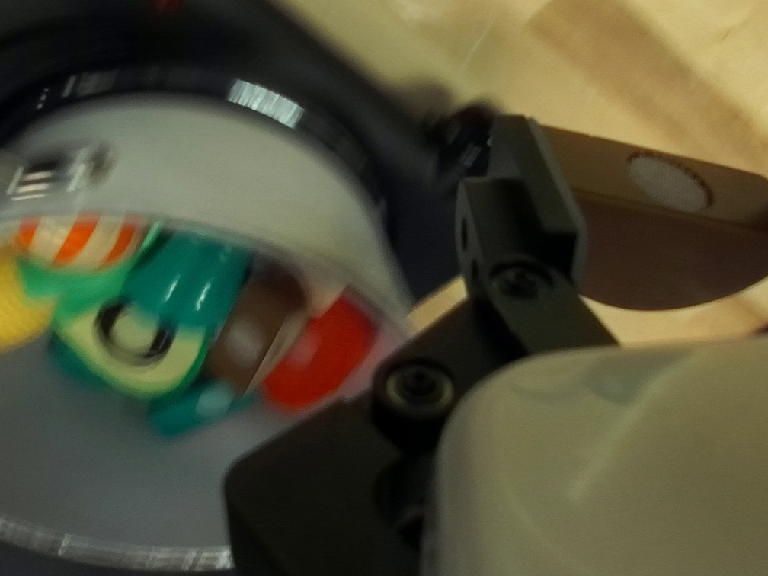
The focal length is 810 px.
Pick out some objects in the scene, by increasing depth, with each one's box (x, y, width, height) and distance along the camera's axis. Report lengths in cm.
1. orange striped toy: [14, 214, 133, 56]; 26.1 cm
2. red toy food: [261, 297, 116, 114]; 30.6 cm
3. teal plastic toy: [53, 234, 198, 166]; 30.9 cm
4. green toy avocado: [56, 301, 154, 98]; 31.1 cm
5. teal plastic toy: [147, 379, 111, 58]; 32.9 cm

